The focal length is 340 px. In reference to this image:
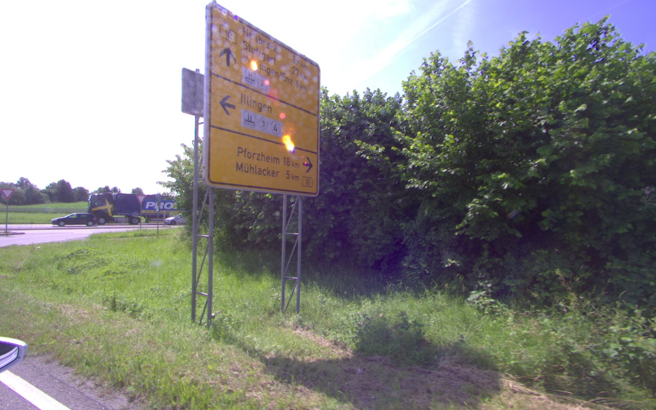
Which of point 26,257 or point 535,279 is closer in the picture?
point 535,279

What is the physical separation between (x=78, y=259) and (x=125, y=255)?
1.56 meters

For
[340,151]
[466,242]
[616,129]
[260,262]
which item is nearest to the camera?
[616,129]

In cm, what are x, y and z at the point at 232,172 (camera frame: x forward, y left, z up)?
(498, 140, 45)

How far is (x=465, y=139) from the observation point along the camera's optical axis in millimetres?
6467

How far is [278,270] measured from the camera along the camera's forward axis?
9.36 m

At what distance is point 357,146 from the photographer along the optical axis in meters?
8.99

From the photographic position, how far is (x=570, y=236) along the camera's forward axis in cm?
583

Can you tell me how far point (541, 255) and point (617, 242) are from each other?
1.31 meters

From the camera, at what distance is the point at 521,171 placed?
6054 millimetres

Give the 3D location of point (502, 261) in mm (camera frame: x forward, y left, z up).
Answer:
(6286, -3249, -1016)

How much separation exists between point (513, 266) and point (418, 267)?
1.97 m

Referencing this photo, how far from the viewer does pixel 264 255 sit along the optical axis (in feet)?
35.0

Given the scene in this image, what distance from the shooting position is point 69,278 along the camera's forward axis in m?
8.78

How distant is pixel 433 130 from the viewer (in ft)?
23.2

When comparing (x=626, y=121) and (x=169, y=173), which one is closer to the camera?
(x=626, y=121)

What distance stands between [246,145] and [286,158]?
0.90 metres

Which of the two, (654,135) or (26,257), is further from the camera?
(26,257)

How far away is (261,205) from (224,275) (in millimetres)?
2111

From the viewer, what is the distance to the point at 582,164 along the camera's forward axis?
5.51m

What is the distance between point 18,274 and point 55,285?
2.83m

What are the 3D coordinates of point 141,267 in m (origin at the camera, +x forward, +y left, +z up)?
(10.39, 5.76, -1.84)

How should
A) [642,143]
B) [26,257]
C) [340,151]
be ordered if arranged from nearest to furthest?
[642,143]
[340,151]
[26,257]
